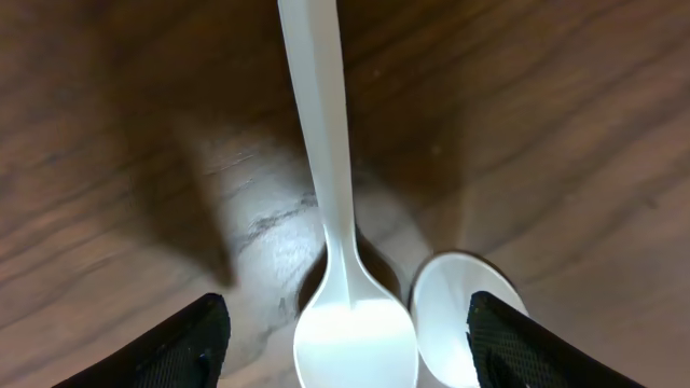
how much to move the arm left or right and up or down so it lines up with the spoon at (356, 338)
Shift 0.005 metres to the right and 0.018 metres down.

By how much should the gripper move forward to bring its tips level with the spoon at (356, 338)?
Approximately 0.010 metres.

